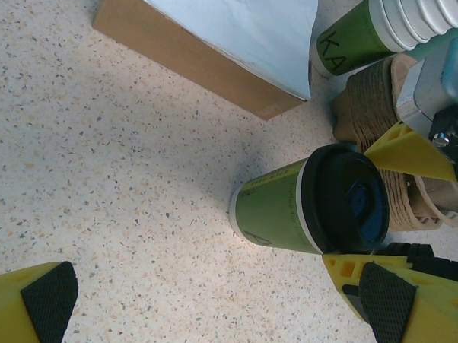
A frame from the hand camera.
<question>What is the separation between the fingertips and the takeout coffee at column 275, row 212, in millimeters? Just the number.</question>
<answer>141</answer>
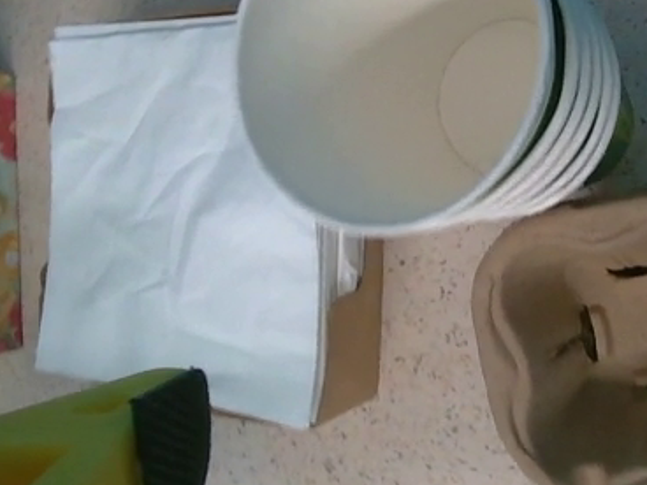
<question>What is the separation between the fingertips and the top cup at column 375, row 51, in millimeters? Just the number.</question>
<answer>149</answer>
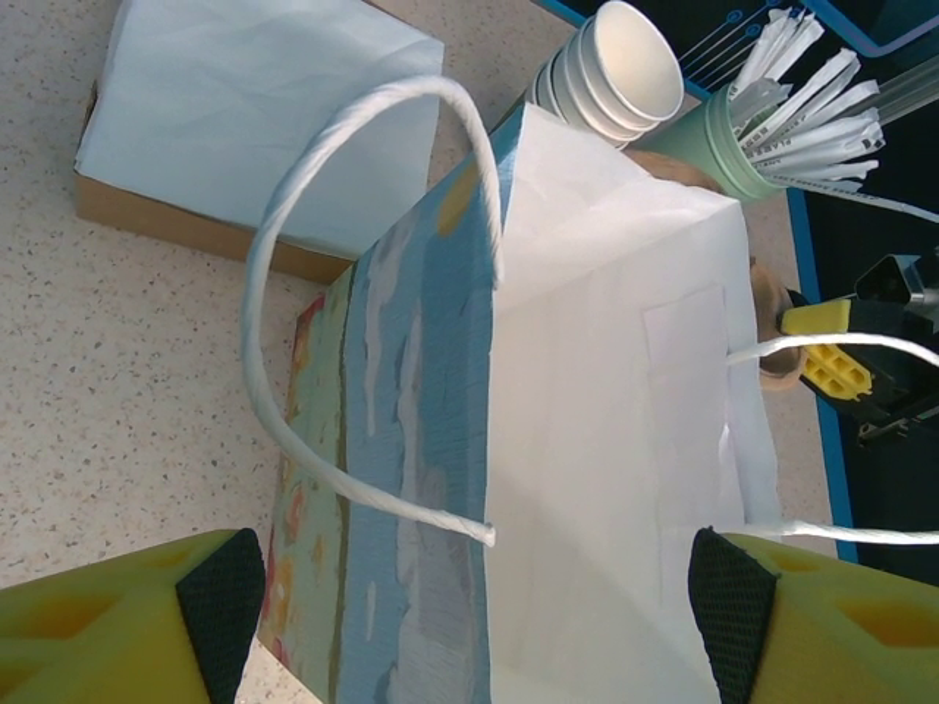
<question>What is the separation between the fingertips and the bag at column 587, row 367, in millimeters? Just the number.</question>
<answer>214</answer>
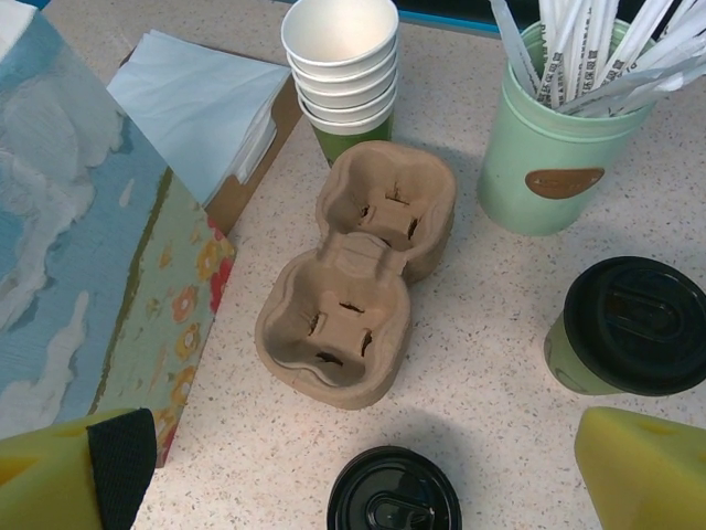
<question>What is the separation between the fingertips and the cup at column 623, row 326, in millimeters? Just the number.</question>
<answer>228</answer>
